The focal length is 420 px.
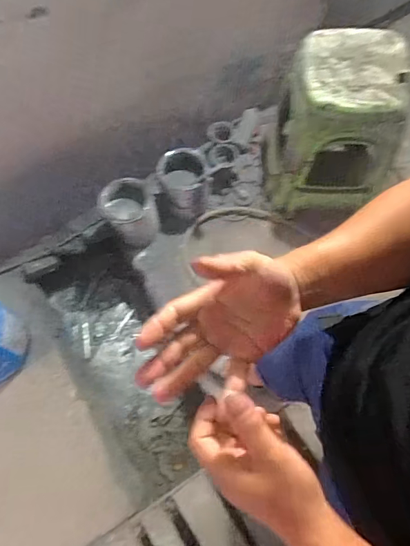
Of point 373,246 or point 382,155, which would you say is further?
point 382,155

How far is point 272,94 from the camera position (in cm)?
179.4

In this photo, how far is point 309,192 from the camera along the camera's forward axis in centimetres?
144.1

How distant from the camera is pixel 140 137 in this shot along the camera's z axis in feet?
5.072

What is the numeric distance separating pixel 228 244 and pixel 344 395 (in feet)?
3.823

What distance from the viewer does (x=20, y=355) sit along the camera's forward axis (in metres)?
1.357

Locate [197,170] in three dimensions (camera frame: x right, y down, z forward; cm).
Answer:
(-3.0, -39.3, 160.7)

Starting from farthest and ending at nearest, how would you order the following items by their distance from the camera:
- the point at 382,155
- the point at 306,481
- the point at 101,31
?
1. the point at 382,155
2. the point at 101,31
3. the point at 306,481

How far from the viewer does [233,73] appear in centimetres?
159.8

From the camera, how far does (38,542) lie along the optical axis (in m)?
1.315

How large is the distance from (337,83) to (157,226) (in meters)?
0.745

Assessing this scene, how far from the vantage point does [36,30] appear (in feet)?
3.215

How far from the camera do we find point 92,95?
1295 mm

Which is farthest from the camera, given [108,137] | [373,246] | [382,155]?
[108,137]

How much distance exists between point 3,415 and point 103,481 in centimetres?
40.5

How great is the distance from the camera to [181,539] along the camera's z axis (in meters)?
1.256

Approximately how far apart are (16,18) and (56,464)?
4.248ft

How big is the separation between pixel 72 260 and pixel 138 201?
428mm

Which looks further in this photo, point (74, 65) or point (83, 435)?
point (83, 435)

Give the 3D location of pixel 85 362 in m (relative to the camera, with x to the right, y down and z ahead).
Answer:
(-0.459, 0.344, 1.608)

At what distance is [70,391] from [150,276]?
0.482 m

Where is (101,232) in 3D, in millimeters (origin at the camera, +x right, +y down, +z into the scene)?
(-398, -156, 1605)

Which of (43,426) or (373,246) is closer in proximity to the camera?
(373,246)
